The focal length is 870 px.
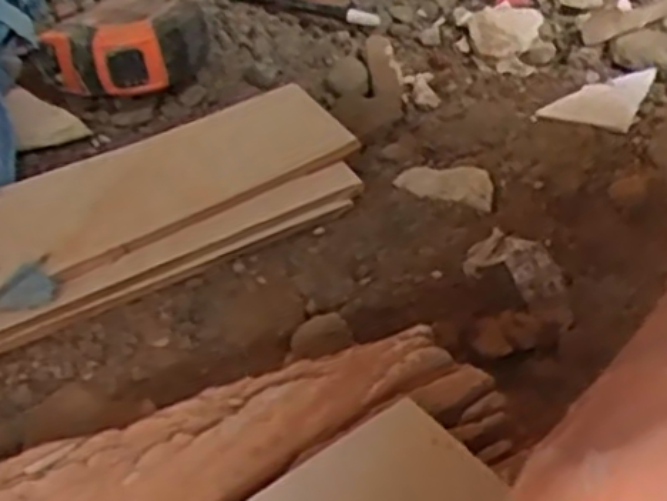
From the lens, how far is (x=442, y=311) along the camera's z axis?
0.432 metres

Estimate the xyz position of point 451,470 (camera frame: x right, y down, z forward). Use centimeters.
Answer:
(3.5, 6.5, 25.6)

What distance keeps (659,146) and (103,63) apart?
34.2 cm

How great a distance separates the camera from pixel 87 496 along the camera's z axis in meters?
0.265

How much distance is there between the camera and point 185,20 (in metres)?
0.534

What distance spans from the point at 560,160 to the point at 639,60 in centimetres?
13.4

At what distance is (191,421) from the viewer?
0.956 feet

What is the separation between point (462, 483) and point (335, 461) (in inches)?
1.49

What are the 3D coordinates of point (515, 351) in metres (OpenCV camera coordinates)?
(0.087, 0.048, 0.414)

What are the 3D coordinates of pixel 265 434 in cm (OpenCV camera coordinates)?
(-2.2, 5.9, 28.0)

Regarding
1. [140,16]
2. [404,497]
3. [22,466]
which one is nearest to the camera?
[404,497]

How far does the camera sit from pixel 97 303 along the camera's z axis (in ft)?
1.376

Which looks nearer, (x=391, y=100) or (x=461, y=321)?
(x=461, y=321)

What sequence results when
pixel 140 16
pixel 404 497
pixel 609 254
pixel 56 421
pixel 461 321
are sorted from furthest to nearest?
pixel 140 16 → pixel 609 254 → pixel 461 321 → pixel 56 421 → pixel 404 497

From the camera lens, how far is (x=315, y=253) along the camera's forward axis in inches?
18.34

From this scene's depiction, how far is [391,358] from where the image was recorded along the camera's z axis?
1.011 feet

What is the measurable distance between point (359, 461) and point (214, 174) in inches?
9.46

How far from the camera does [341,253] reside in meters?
0.465

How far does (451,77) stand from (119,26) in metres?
0.234

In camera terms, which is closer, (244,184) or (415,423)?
(415,423)

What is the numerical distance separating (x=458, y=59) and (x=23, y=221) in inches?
13.41

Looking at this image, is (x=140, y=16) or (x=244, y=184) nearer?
(x=244, y=184)

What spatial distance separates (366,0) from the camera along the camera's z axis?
678 mm
